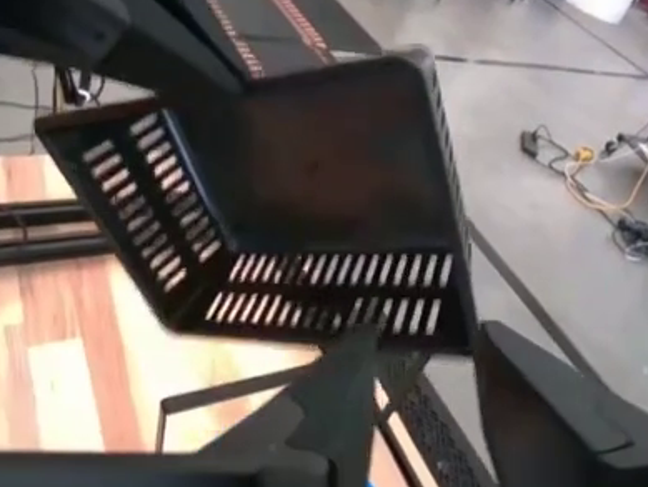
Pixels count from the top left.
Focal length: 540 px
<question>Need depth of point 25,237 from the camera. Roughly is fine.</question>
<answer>Approx. 23 in.</answer>
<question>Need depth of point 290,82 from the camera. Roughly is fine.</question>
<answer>Approx. 7 in.</answer>
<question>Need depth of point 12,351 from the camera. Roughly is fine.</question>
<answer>Approx. 20 in.</answer>
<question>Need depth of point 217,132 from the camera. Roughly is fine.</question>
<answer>Approx. 8 in.</answer>
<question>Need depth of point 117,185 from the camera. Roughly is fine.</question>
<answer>Approx. 8 in.</answer>
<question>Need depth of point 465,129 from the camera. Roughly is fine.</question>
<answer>Approx. 125 in.</answer>
